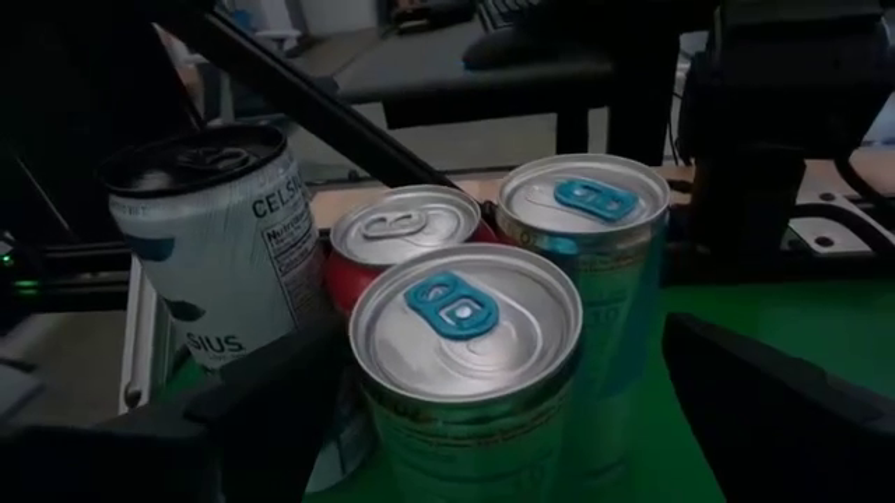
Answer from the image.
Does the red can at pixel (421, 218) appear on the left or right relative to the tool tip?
Left
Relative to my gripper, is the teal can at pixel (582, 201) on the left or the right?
Right
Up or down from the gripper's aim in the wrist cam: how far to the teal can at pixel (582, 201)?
2 centimetres up
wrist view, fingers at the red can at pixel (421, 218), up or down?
Up
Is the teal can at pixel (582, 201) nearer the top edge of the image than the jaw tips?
Yes
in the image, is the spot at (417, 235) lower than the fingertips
No
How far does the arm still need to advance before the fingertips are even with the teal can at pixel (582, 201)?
4 centimetres
